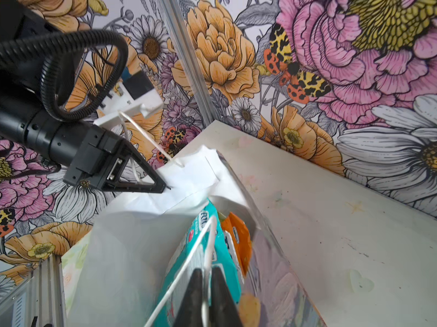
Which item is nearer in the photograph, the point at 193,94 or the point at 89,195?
the point at 89,195

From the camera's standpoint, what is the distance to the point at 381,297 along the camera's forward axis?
0.304m

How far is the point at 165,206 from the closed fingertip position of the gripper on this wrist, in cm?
18.9

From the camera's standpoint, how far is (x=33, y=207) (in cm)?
47.1

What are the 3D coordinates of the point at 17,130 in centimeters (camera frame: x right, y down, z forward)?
(-21.5, -3.3, 18.3)

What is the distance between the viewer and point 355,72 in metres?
0.304

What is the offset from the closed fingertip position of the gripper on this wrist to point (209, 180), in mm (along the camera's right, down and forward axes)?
(-7, -32, 160)

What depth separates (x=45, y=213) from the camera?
0.494 metres

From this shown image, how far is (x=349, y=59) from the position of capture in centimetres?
30.0

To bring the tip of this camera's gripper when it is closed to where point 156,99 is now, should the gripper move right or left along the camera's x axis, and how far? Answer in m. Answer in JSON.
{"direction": "left", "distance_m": 0.076}

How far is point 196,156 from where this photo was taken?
261 millimetres

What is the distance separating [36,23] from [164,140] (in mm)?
493

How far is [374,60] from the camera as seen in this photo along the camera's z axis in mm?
280

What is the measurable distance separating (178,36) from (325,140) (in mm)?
474

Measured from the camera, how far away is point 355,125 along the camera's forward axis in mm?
358

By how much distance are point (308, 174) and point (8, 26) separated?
0.541 meters

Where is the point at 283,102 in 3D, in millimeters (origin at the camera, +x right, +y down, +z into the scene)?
(149, -131, 445)

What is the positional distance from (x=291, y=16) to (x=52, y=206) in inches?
28.20

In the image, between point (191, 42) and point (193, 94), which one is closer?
point (191, 42)

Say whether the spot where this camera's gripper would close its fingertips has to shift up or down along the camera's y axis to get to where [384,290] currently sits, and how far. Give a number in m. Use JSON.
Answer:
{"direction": "down", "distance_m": 0.137}

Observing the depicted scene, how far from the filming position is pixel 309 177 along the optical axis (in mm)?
466

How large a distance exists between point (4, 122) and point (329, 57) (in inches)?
17.40

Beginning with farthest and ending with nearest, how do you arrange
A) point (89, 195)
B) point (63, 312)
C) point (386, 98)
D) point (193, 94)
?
point (193, 94) → point (89, 195) → point (63, 312) → point (386, 98)

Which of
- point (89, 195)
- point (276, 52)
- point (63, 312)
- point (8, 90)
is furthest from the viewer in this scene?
point (89, 195)

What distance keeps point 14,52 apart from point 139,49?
0.468 m

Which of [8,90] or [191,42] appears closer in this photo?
[8,90]

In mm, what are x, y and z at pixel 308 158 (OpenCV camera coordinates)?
(234, -10, 498)
